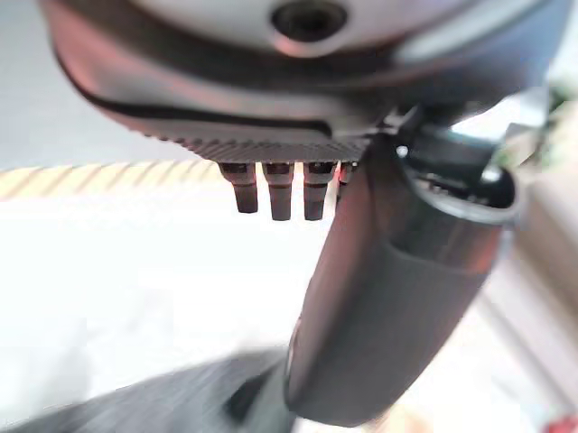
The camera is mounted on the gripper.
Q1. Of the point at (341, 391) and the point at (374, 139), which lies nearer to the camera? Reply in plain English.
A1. For the point at (341, 391) versus the point at (374, 139), closer to the camera is the point at (374, 139).

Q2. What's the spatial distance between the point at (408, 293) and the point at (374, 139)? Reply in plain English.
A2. The distance separating the point at (408, 293) and the point at (374, 139) is roughly 3.5 cm.

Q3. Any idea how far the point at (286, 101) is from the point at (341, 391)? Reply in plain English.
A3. As the crow flies, the point at (286, 101) to the point at (341, 391) is 9.1 cm.

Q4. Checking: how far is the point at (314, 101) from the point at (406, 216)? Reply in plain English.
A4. The distance separating the point at (314, 101) and the point at (406, 216) is roughly 2.9 cm.

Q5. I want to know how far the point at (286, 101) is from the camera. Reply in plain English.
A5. The point at (286, 101) lies at roughly 5.4 cm from the camera.

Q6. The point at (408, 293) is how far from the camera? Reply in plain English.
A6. Looking through the camera, the point at (408, 293) is about 6.1 cm away.

